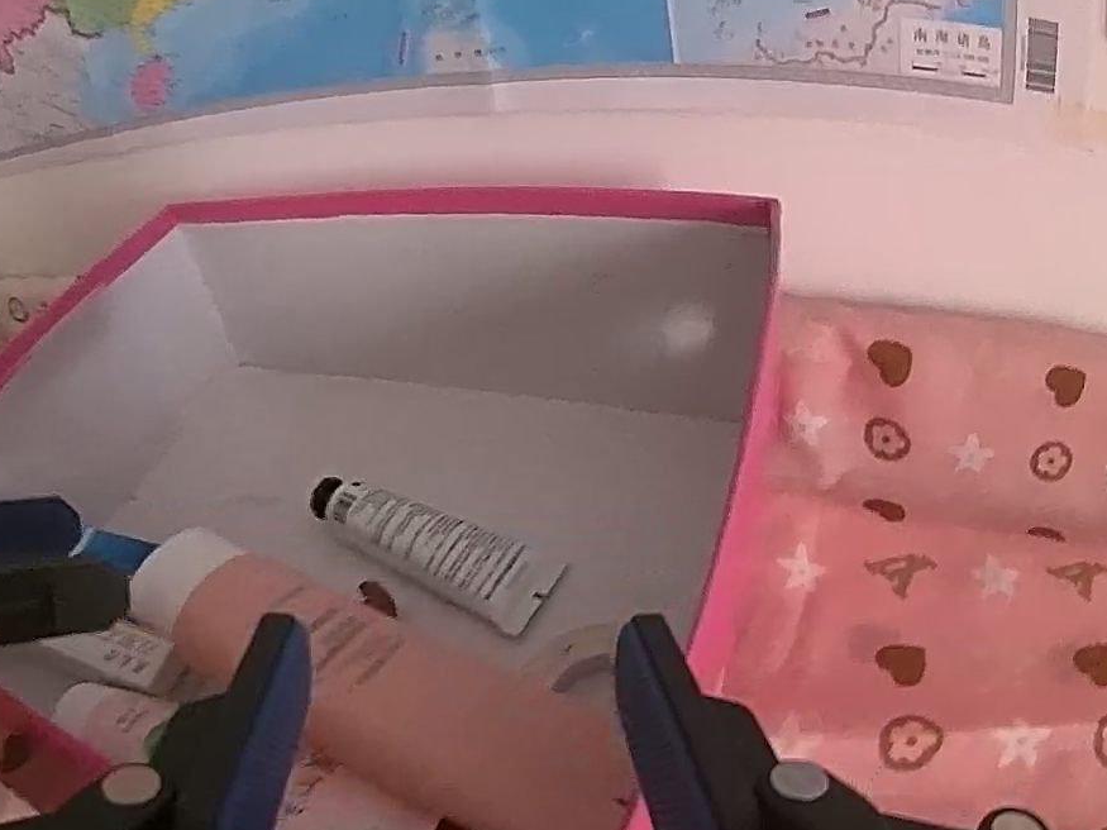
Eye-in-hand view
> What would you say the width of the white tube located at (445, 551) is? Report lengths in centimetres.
3 centimetres
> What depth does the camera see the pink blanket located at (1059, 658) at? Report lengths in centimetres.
20 centimetres
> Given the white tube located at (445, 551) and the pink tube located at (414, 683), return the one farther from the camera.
the white tube
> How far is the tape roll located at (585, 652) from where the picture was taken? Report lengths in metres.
0.24 metres
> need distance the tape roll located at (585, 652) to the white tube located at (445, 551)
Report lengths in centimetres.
7 centimetres
